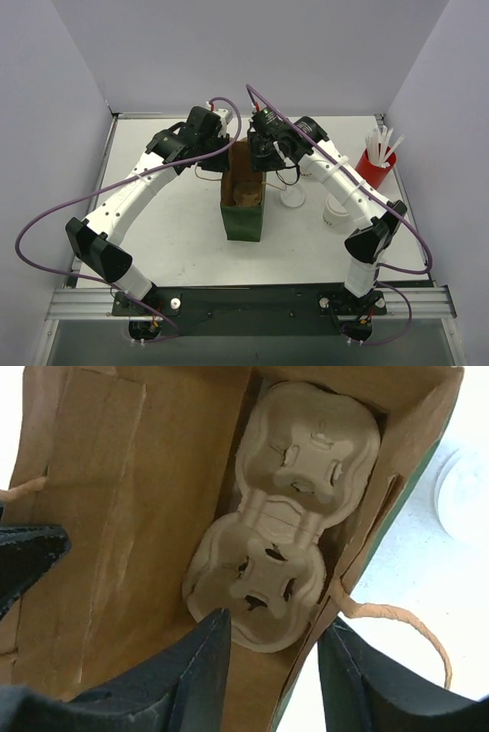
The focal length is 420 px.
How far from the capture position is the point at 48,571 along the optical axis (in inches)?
6.54

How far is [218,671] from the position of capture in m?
0.12

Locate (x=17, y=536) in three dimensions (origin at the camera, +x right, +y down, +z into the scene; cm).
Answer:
(-7.1, -0.4, 13.7)

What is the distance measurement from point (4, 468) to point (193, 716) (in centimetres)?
45.7

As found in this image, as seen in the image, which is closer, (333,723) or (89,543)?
(333,723)

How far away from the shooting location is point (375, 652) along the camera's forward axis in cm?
9.7

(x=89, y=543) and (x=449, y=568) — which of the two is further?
(x=449, y=568)

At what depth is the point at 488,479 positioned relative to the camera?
0.33m

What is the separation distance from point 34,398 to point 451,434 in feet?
1.04

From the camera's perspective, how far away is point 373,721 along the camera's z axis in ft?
0.20

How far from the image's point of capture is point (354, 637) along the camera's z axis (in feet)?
0.35

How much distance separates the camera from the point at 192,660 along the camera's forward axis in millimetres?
93

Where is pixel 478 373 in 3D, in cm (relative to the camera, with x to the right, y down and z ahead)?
(18.8, -14.1, 32.4)

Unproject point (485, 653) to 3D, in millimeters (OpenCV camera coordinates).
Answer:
(228, 99, 375)

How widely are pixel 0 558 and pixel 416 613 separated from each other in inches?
13.73

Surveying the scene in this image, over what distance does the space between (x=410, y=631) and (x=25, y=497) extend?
0.35 m

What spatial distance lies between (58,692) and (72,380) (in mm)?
132

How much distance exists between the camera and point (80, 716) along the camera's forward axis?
0.04m

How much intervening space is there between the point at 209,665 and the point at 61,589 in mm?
97

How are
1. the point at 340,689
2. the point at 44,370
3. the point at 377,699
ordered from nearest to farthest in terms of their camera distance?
the point at 377,699 < the point at 340,689 < the point at 44,370

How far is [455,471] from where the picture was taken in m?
0.33

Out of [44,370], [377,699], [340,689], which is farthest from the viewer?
[44,370]

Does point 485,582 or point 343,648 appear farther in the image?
point 485,582
